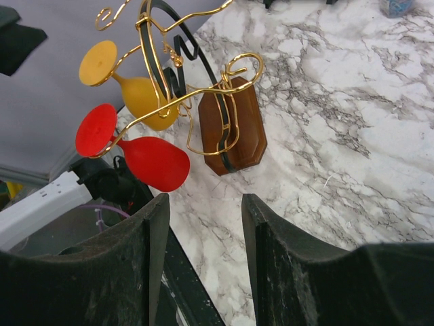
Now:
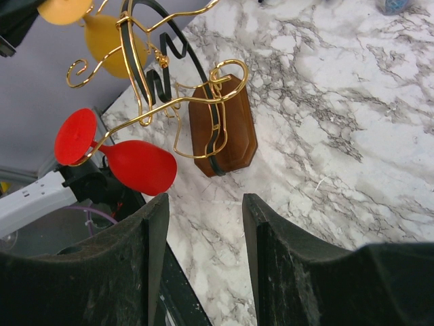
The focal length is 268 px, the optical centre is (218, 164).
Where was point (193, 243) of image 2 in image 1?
[203, 240]
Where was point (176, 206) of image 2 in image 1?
[186, 205]
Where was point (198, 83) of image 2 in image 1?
[207, 85]
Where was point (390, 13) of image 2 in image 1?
[394, 16]
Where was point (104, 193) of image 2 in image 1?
[116, 192]
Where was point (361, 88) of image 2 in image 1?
[367, 87]
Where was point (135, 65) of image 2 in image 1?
[154, 61]
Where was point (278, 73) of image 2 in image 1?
[285, 75]
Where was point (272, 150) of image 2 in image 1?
[281, 148]
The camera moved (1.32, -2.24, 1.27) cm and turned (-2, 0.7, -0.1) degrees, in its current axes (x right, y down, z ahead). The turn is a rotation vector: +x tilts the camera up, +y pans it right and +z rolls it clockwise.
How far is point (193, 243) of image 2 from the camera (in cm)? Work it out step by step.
Same point in image 1: (203, 240)
Lens distortion: small
Without the rotation = (203, 240) rotated by (2, -0.7, 0.1) degrees = (200, 230)
Parallax in y = 230 − 243 = -13 px
Pixels from centre = 230 − 164 = 66 px
Depth = (focal length × move down − pixels from centre × move ahead) / parallax = (268 × (-2.24) − 66 × 1.27) / (-13) = (-600.32 − 83.82) / (-13) = -684.14 / (-13) = 52.6 cm
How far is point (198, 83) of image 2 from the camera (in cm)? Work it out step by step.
Same point in image 1: (207, 85)
Lens distortion: small
Without the rotation = (207, 85) rotated by (2, -0.7, 0.1) degrees = (204, 75)
Parallax in y = 75 − 83 = -8 px, too small to triangulate
Depth ≈ 62.8 cm
